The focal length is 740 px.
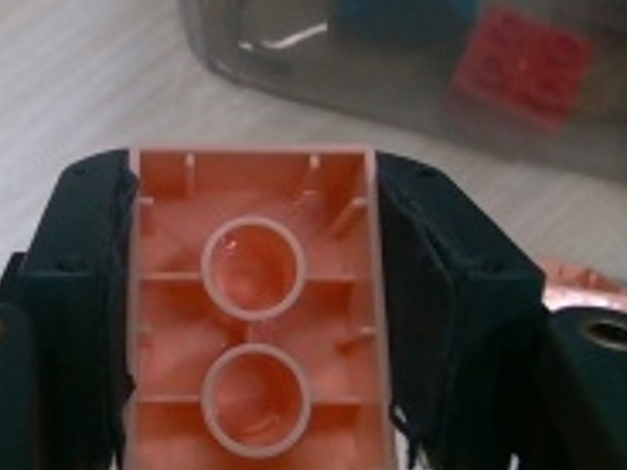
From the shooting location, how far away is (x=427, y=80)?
0.664ft

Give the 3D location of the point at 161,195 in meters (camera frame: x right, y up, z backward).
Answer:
(-0.021, 0.005, -0.100)

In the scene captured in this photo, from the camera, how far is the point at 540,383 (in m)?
0.08

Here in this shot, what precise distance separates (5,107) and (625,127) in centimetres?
17.8

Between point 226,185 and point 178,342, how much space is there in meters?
0.02

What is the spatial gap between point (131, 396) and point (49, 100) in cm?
16.4

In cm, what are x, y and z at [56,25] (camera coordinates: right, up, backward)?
(-8.5, 7.0, -23.2)

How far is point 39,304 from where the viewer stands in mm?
72

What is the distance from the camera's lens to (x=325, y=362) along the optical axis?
9.3 cm

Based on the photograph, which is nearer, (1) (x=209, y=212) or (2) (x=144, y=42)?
(1) (x=209, y=212)

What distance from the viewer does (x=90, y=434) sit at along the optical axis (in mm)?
77

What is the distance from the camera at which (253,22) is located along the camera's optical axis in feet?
0.63

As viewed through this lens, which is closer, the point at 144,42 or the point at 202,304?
the point at 202,304

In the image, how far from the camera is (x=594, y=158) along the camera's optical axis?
22.7 cm

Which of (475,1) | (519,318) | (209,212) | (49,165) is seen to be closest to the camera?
(519,318)

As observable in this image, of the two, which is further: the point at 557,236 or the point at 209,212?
the point at 557,236

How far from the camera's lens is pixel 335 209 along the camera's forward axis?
0.10 meters

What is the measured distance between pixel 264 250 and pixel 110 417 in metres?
0.03

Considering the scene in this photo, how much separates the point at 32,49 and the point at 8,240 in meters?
0.07

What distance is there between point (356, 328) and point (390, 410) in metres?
0.01

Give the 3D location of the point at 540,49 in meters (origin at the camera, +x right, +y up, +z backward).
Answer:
(0.051, 0.043, -0.179)

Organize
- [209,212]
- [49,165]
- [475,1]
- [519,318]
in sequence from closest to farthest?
[519,318], [209,212], [475,1], [49,165]

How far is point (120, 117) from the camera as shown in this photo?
0.23m
